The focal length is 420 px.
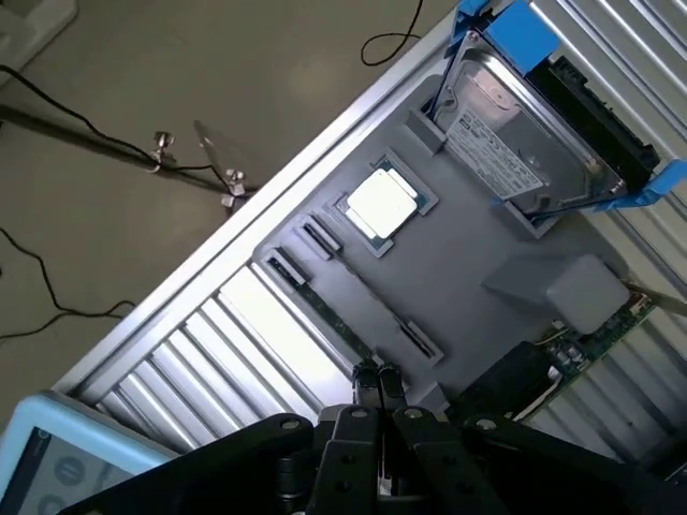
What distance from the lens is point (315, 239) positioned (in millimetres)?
310

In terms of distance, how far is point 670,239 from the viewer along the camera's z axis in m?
0.324

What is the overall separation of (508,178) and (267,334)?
21.5 centimetres

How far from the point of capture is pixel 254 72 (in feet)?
4.026

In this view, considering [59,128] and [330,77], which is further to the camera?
[330,77]

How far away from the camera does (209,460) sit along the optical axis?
0.087m

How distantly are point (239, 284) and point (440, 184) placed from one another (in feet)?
0.588

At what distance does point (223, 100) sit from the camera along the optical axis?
1.233 metres

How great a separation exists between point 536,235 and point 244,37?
121.8 centimetres

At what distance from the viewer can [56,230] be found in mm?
1261

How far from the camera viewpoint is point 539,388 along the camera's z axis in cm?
25.3

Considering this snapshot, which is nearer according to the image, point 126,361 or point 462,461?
point 462,461

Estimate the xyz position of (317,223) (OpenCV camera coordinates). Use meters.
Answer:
(-0.019, -0.028, 0.310)

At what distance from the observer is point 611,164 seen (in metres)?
0.176

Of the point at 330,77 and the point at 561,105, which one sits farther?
the point at 330,77

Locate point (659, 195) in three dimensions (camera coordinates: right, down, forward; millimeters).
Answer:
(126, -27, 166)

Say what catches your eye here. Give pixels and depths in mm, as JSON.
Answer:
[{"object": "hard drive", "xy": [526, 150], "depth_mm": 214}, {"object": "silver processor chip", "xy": [381, 204], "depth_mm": 315}]

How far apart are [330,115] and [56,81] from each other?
850 mm
